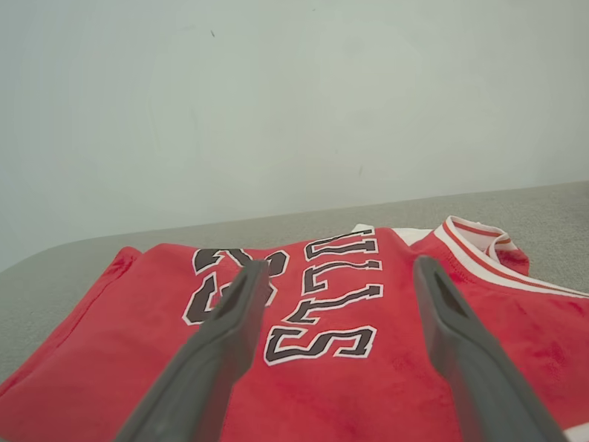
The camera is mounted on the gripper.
I need to know which of pixel (379, 19) and pixel (292, 299) is farther from the camera. Reply in plain English.
Answer: Of pixel (379, 19) and pixel (292, 299), the camera is farther from pixel (379, 19).
Quick sanity check: pixel (372, 59) more than 100 centimetres out from the camera?
Answer: No
So is pixel (69, 403) further from the camera than 30 centimetres, would you say?
Answer: No
need distance pixel (319, 64) to pixel (399, 238)
Reply in plain English.
Answer: The direct distance between pixel (319, 64) and pixel (399, 238) works out to 39.3 centimetres.
Please report the distance between the lens and pixel (319, 64). Reply in plain English.
Answer: In camera coordinates, pixel (319, 64) has a depth of 57.1 centimetres.
Can you tell how far pixel (399, 238) is from the camera? Reply in plain English.
Answer: The depth at pixel (399, 238) is 26.9 centimetres.
